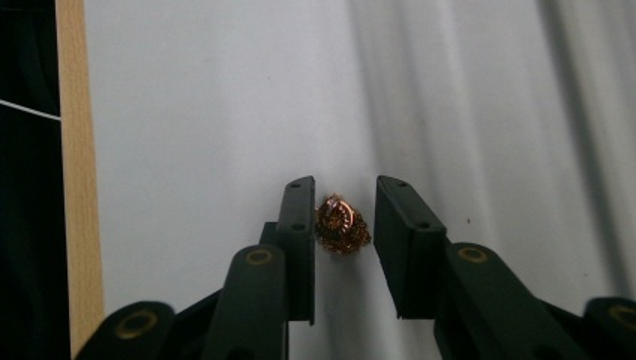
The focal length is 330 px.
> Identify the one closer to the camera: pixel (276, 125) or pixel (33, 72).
pixel (276, 125)
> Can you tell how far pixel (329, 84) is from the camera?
4.6 inches
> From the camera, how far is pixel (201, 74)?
4.7 inches
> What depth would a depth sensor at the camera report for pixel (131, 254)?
4.4 inches
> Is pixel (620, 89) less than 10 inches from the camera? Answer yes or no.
yes
